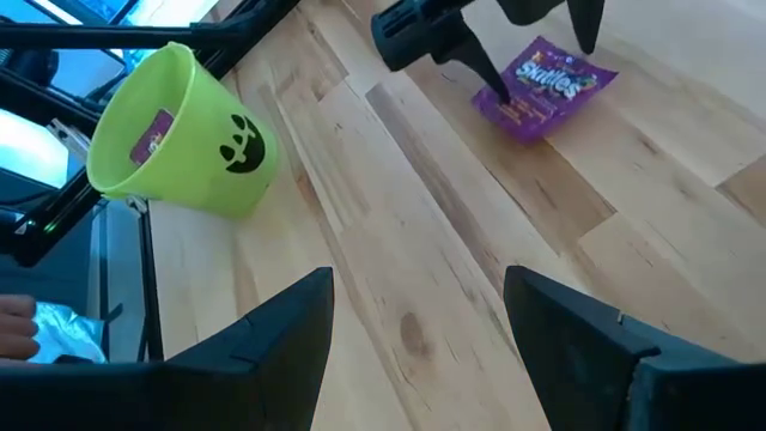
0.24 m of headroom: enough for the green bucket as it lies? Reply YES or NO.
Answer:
YES
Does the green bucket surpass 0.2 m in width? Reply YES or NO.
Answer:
NO
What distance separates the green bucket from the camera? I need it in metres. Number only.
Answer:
0.339
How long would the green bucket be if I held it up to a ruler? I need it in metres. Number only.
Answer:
0.168
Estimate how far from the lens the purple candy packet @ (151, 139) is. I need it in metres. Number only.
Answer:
0.367
